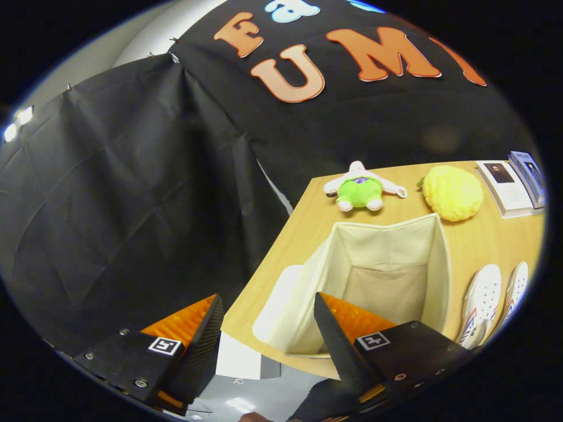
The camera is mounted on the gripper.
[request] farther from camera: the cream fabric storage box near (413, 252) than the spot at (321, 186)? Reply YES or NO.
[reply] NO
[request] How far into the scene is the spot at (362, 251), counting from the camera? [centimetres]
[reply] Maybe 35.1 cm.
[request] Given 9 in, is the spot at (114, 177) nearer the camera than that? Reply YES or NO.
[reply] NO
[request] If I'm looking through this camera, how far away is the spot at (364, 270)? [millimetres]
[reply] Around 386 mm.
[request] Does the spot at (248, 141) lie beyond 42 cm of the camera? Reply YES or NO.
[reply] YES
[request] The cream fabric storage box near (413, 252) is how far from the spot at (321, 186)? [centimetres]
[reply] 54.4 cm or so.
